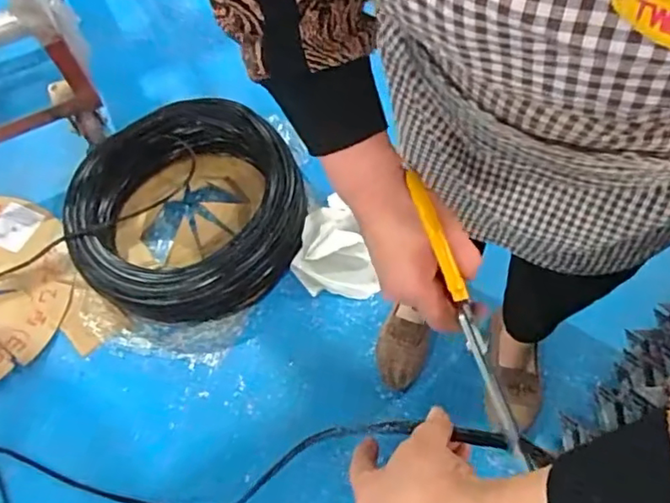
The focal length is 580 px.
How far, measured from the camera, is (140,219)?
124.4 cm

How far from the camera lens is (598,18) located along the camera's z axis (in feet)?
0.689

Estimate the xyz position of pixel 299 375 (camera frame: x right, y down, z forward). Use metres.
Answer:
(-0.067, 0.234, 1.090)

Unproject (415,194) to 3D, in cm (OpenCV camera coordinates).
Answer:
(5.3, -3.8, 38.3)

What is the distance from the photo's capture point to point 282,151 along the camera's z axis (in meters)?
1.192

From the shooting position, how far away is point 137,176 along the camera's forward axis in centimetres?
126.3

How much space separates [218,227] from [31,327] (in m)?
0.410

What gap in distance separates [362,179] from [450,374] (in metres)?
0.704

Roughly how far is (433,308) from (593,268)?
0.377m

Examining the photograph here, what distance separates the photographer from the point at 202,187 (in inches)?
49.29

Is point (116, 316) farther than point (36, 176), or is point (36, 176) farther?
point (36, 176)

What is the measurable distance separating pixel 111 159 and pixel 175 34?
0.476 meters

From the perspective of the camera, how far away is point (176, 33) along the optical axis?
1508 mm

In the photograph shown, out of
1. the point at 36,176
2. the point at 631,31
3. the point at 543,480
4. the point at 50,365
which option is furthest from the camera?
the point at 36,176

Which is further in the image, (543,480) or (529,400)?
(529,400)

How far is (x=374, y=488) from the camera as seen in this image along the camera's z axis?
338mm

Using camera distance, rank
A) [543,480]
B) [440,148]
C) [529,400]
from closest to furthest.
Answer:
[543,480]
[440,148]
[529,400]

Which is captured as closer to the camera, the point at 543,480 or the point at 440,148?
the point at 543,480

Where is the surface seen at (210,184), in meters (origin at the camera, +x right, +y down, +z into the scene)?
(-0.270, -0.145, 1.257)

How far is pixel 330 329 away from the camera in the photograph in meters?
1.119

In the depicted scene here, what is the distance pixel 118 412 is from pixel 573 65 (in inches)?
41.26

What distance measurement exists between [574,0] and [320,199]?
1033mm

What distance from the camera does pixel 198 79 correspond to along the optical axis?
1.435 meters
